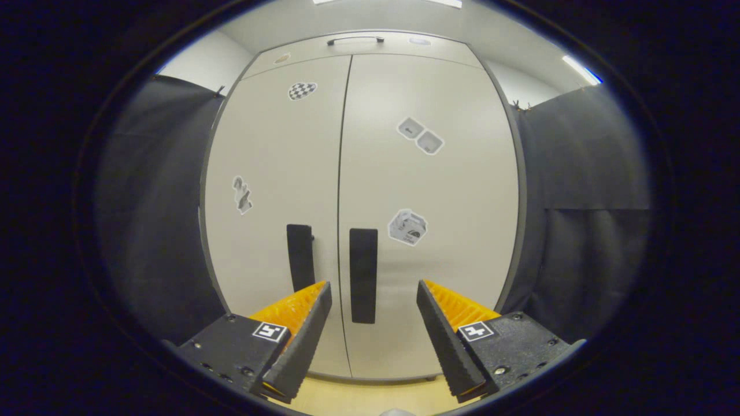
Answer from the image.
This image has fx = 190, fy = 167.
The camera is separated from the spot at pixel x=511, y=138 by 203 millimeters.
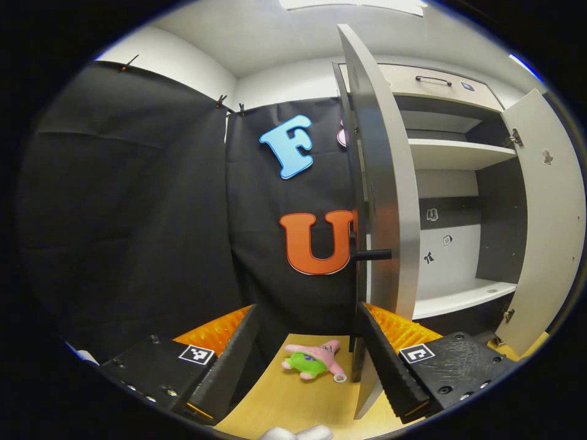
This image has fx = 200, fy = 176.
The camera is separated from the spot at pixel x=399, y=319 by 97 millimeters.
